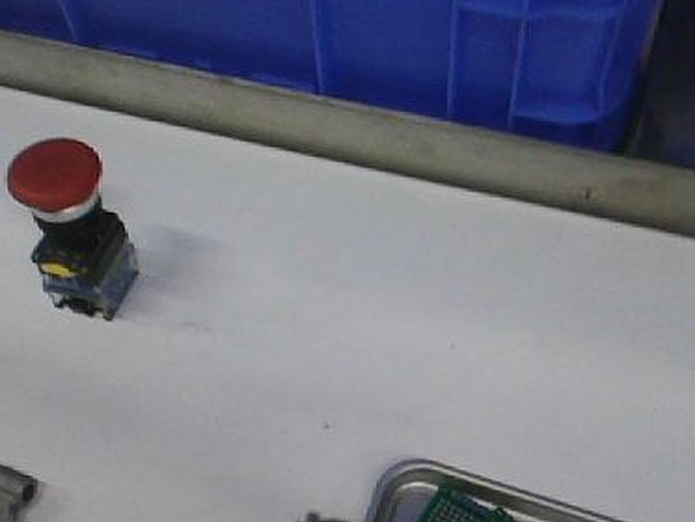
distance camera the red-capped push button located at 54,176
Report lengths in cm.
36.8 cm

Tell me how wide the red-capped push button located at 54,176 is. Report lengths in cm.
3.7 cm

